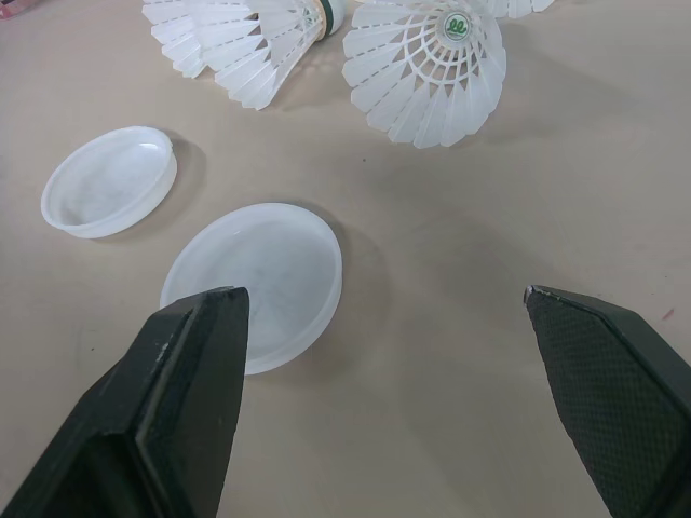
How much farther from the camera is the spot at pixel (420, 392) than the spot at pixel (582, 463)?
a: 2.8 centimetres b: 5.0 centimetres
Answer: a: 2.8 centimetres
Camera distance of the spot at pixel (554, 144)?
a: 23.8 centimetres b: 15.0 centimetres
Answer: b: 15.0 centimetres
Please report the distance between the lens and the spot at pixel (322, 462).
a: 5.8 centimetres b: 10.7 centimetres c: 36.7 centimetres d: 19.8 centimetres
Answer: b: 10.7 centimetres
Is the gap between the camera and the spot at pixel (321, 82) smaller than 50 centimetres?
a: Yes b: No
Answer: a: Yes
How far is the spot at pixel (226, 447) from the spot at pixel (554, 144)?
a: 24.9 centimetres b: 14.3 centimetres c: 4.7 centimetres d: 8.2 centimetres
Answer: b: 14.3 centimetres
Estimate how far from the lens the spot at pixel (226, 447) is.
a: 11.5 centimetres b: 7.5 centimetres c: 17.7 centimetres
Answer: b: 7.5 centimetres
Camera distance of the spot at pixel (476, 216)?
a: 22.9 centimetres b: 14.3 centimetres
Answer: b: 14.3 centimetres
